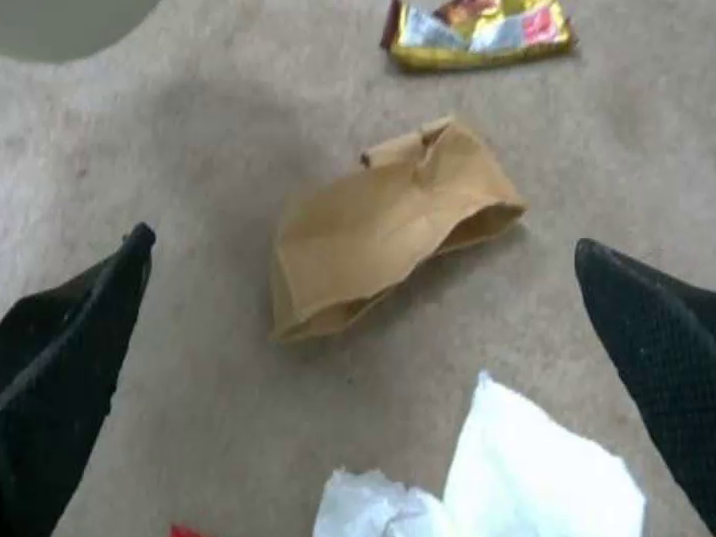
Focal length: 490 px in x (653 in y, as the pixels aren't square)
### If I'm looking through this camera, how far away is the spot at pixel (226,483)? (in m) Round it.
Relative to the camera, the spot at pixel (226,483) sits at a depth of 0.28 m.

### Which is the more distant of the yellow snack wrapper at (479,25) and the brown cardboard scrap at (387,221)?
Between the yellow snack wrapper at (479,25) and the brown cardboard scrap at (387,221), the one lying at greater depth is the yellow snack wrapper.

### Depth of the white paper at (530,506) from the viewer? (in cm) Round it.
From the lens, the white paper at (530,506) is about 28 cm away.

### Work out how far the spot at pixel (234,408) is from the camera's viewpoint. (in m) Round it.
Looking through the camera, the spot at pixel (234,408) is about 0.30 m away.

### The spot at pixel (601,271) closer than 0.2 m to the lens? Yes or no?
yes

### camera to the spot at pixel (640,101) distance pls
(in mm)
The spot at pixel (640,101) appears at a camera distance of 482 mm.

